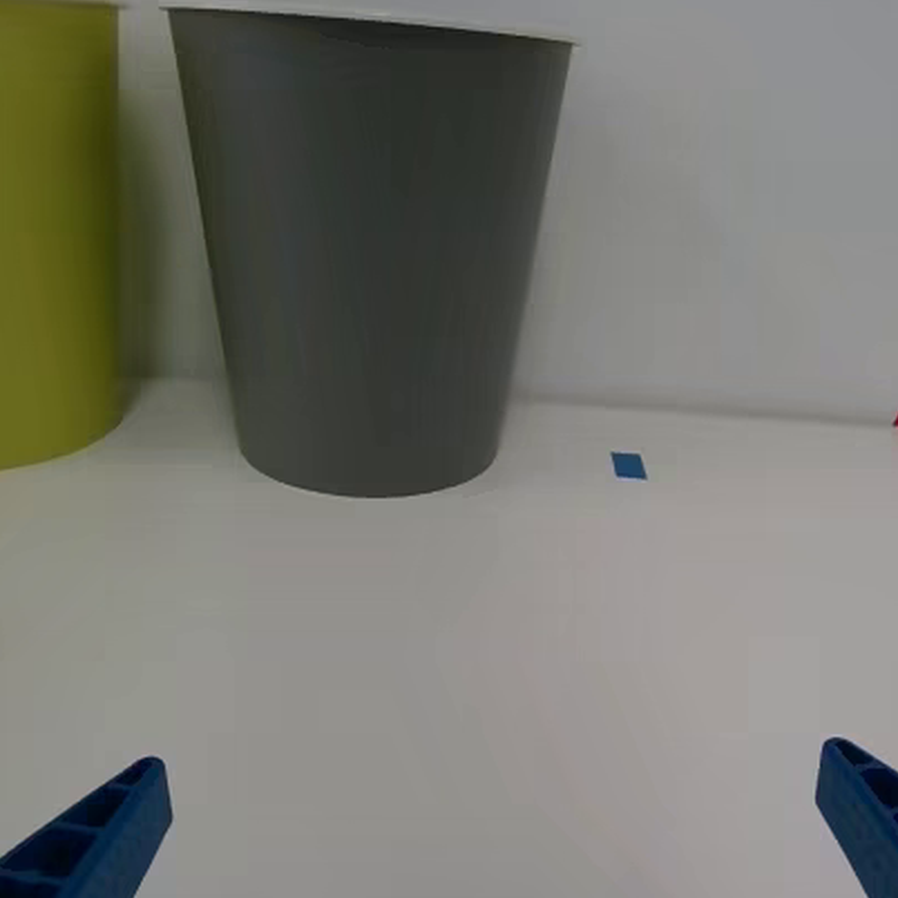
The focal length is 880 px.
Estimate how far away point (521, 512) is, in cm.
47.3
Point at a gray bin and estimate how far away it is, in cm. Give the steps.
Location: (374, 237)
Opposite edges: (326, 490), (371, 21)
Size in the image = √((371 − 326)² + (490 − 21)²) = 471 px
Physical size ≈ 22.4 cm
Depth = focal length × physical size / size in the image = 880 × 22.4 / 471 = 41.9 cm
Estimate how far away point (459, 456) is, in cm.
48.9
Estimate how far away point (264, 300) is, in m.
0.426
